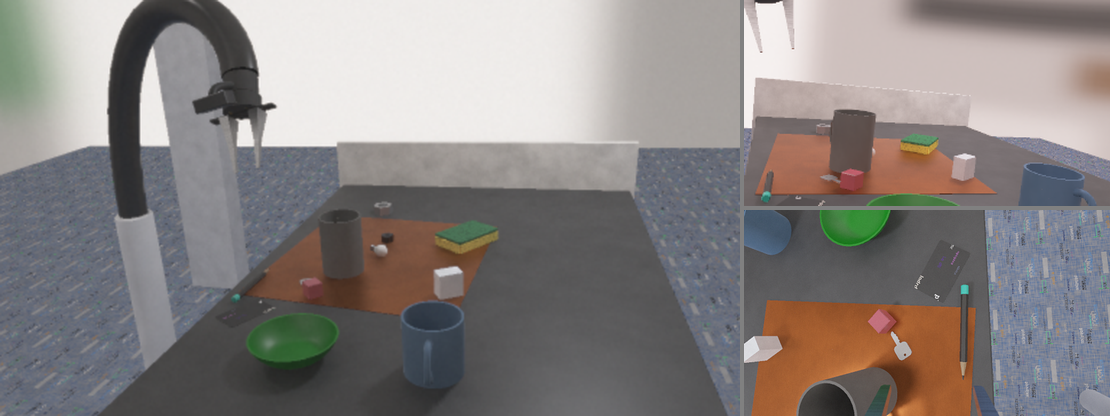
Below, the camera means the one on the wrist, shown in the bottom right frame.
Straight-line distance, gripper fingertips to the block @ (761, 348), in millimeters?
Distance from the claw tips to the block @ (761, 348) is estimated at 373 millimeters.
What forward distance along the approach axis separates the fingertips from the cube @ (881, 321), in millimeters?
The approach-axis offset between the TCP and the cube @ (881, 321) is 202 millimeters.
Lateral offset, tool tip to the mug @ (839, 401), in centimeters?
In the left-right direction, the mug @ (839, 401) is displaced from the claw by 13 centimeters to the left.
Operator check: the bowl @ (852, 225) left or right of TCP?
From the hand's current position, the bowl @ (852, 225) is to the left.
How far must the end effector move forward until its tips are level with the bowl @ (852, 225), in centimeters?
The forward offset of the bowl @ (852, 225) from the gripper's fingertips along the approach axis is 32 centimeters.
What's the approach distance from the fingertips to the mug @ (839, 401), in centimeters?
The along-axis distance from the fingertips to the mug @ (839, 401) works out to 15 centimeters.
